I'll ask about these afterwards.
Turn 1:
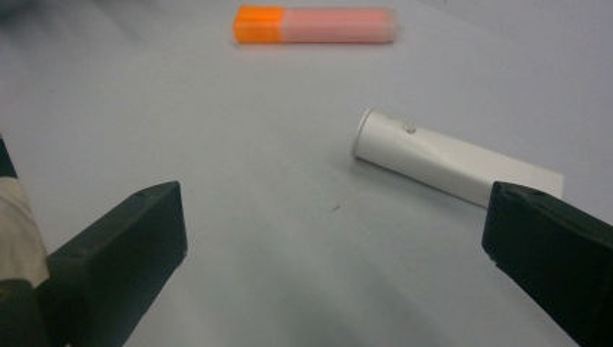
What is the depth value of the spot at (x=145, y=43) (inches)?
about 9.7 in

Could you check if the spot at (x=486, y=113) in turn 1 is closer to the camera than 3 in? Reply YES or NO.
NO

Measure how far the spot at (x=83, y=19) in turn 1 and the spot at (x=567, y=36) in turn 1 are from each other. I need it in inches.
about 14.9 in

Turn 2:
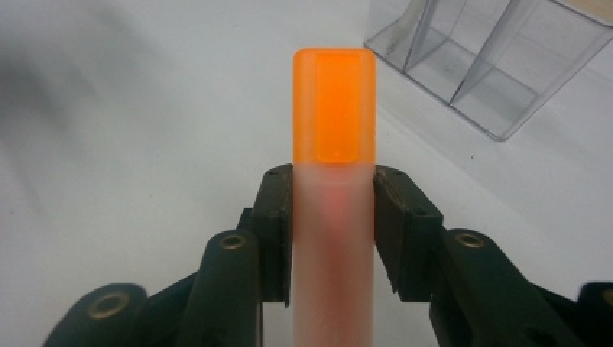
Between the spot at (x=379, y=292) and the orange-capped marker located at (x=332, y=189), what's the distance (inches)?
about 3.9 in

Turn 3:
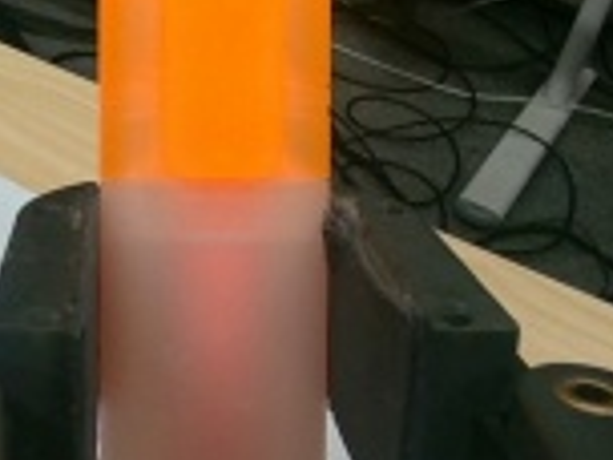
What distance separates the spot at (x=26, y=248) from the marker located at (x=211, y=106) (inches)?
about 0.9 in

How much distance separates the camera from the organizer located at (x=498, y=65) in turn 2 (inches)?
about 6.8 in

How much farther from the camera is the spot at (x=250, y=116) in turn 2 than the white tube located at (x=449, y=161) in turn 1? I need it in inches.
3.1 in

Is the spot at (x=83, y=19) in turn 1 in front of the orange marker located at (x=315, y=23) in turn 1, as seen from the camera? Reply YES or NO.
NO

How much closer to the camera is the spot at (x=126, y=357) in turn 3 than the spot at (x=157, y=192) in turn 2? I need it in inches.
4.1 in

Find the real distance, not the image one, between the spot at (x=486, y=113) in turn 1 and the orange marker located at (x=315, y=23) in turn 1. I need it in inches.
about 4.9 in

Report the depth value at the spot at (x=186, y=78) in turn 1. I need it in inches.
about 8.6 in

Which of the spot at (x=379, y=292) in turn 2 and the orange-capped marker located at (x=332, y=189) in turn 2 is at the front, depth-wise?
the orange-capped marker located at (x=332, y=189) in turn 2

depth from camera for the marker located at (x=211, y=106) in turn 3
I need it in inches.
about 3.3 in

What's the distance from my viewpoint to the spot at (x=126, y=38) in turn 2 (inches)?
about 10.0 in

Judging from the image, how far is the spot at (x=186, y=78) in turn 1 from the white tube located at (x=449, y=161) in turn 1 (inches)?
about 7.0 in

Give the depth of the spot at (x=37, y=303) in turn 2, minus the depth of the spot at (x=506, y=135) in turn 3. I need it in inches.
-49.4 in

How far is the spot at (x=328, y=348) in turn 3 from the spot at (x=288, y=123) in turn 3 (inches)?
about 1.0 in

